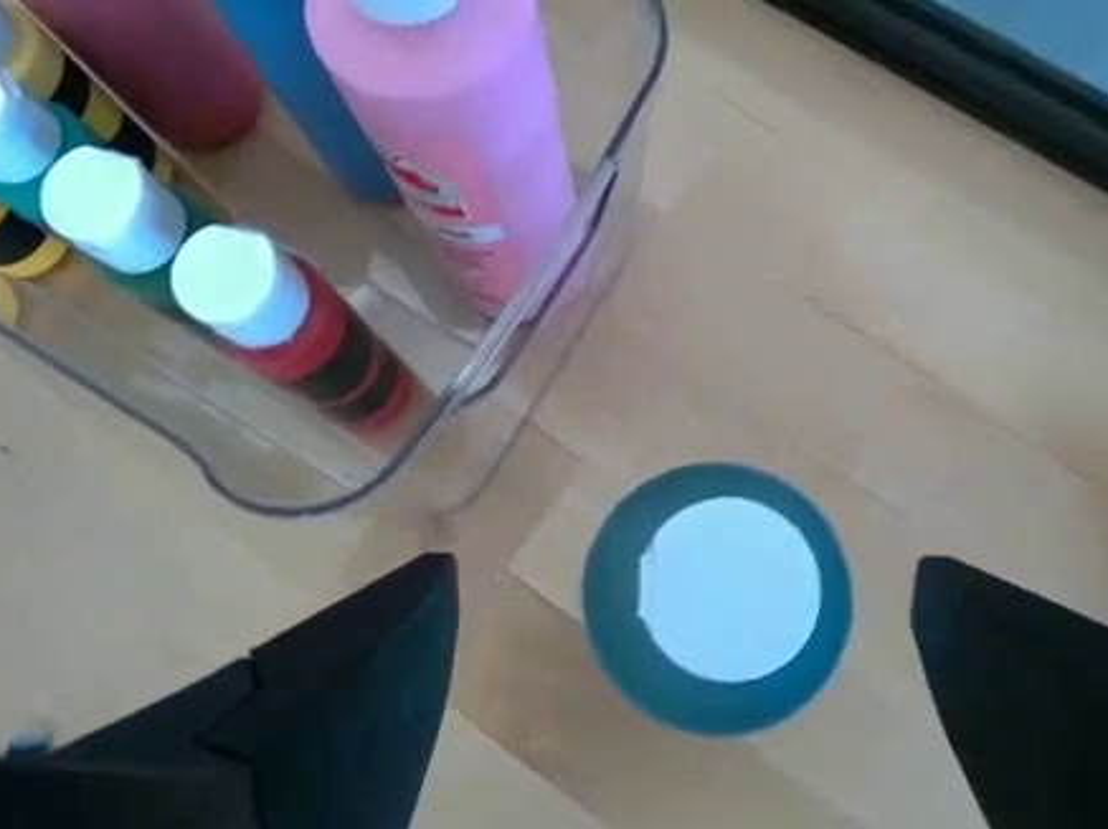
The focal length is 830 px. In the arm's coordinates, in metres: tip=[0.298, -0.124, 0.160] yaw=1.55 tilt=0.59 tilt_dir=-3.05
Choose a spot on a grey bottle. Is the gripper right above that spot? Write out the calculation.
Grey bottle: at (716, 599)
Going straight down, the gripper lands at: (694, 597)
Gap right in the image ≈ 0.004 m
Gap up in the image ≈ -0.001 m
Image right, in the arm's axes = (cos(yaw), sin(yaw)) = (cos(1.55), sin(1.55)) = (0.021, 1.000)
Image up, in the arm's axes = (-sin(yaw), cos(yaw)) = (-1.000, 0.021)
Move = gap right × image right + gap up × image up = 0.004 × (0.021, 1.000) + (-0.001) × (-1.000, 0.021) = (0.001, 0.004) m
Target = tip + move = (0.298, -0.124) + (0.001, 0.004) = (0.299, -0.120) m
Distance to move = √(0.001² + 0.004²) = 0.004 m
Lined up (within 0.02 m)? 0.004 < 0.02, so yes
